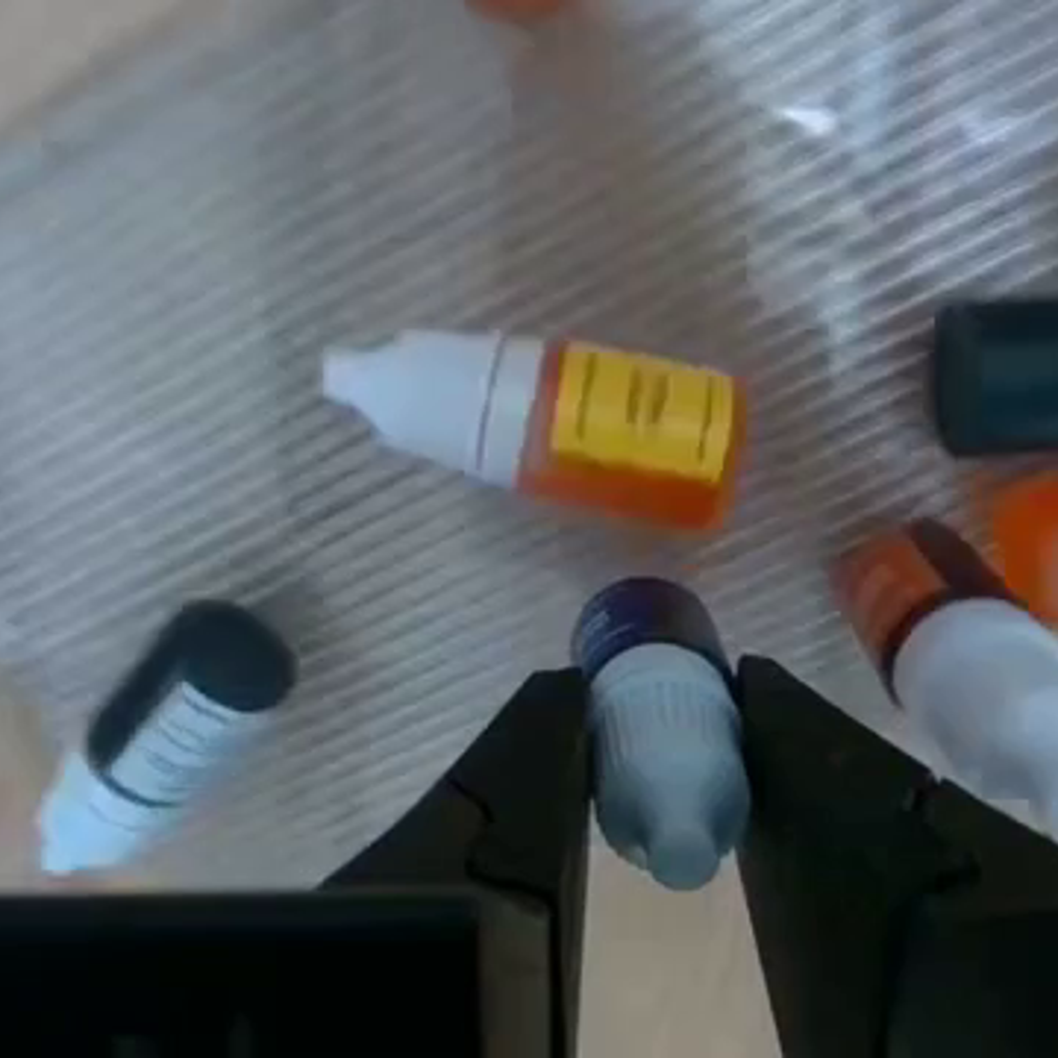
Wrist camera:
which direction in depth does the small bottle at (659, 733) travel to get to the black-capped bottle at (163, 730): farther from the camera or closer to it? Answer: farther
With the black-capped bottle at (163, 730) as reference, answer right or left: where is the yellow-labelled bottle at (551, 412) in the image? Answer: right
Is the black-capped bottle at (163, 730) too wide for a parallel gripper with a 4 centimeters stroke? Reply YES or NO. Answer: NO
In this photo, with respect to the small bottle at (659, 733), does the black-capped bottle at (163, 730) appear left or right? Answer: left
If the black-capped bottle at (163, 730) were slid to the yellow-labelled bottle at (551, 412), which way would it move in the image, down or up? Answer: up
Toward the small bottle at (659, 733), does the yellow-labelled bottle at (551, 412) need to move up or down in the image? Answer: down
